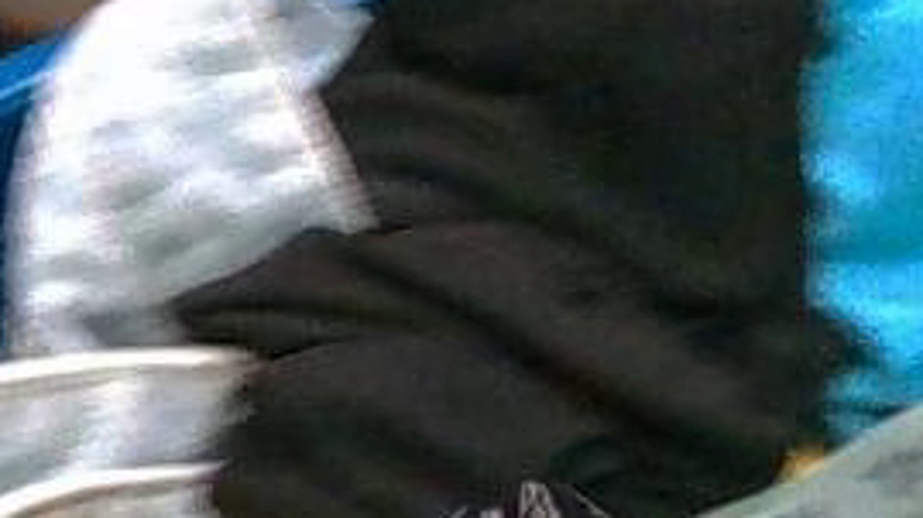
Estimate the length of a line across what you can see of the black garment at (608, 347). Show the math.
Real size: about 9.2 cm
Endpoints: (365, 188), (781, 460)
Apparent size = sqrt((781 - 365)^2 + (460 - 188)^2) = 497 px
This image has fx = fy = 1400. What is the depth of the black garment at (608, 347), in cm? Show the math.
Depth = focal length * real size / apparent size = 1400 * 9.2 / 497 = 25.9 cm
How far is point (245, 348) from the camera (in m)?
0.244
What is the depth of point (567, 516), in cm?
9.7
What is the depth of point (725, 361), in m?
0.262
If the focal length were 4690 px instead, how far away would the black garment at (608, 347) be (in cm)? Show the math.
Depth = focal length * real size / apparent size = 4690 * 9.2 / 497 = 86.8 cm
